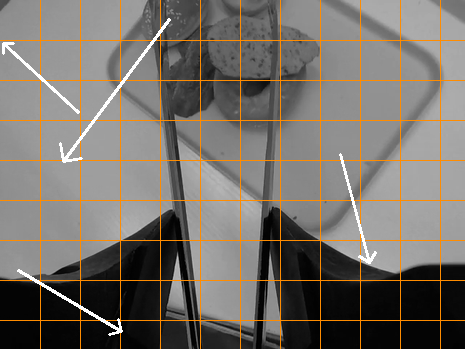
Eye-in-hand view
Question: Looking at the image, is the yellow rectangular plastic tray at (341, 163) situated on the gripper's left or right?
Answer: Right.

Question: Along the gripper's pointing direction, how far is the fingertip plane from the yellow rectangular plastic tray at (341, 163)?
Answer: 11.2 cm.

